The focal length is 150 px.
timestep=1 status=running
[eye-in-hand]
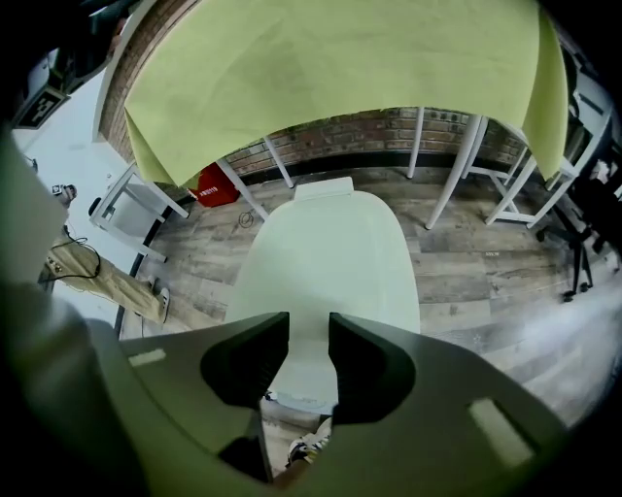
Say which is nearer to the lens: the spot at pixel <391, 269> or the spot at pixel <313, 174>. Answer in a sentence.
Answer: The closer one is the spot at pixel <391, 269>.
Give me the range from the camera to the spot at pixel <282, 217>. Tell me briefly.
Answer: Somewhere near 222 mm.
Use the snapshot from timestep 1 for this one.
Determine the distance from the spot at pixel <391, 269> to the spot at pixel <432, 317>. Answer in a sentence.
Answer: My estimate is 457 mm.
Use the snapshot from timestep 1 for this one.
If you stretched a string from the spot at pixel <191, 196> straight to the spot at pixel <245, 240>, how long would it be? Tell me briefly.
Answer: 1190 mm
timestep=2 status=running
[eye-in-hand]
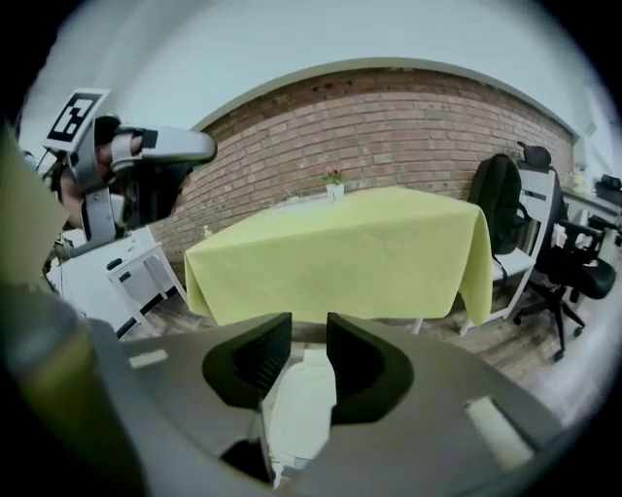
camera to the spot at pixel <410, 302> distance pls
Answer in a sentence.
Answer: The camera is 286 mm from the spot at pixel <410, 302>.
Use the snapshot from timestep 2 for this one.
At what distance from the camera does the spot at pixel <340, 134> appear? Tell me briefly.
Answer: 670 mm or so.
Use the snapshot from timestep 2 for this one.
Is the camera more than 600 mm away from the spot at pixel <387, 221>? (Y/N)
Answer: N.
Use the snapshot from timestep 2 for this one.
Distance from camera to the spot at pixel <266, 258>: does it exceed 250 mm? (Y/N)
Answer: Y.
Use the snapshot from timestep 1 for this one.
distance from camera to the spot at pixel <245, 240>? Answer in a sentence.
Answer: The camera is 795 mm from the spot at pixel <245, 240>.
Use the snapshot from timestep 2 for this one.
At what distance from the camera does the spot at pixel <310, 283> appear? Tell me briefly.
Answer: 325 mm or so.
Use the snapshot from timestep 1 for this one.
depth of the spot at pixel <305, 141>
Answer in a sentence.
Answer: I'd estimate 756 mm.
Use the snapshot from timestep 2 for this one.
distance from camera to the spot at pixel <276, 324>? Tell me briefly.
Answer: Somewhere near 82 mm.
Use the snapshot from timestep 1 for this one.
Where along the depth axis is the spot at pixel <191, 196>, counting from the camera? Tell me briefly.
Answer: Approximately 1322 mm.
